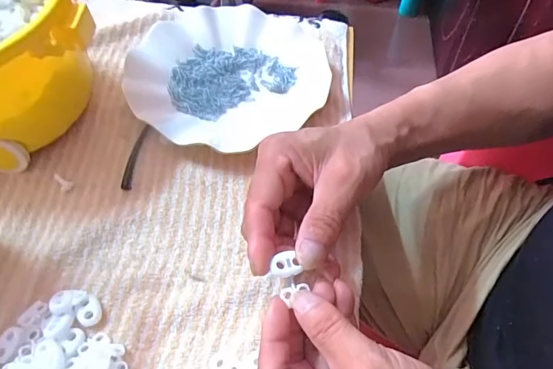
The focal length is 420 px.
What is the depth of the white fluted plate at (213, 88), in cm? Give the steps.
Endpoints: (122, 79), (331, 79)
Real size ≈ 20.0 cm
Size in the image = 331 - 122 = 209 px
Depth = focal length * real size / size in the image = 420 * 20.0 / 209 = 40.2 cm
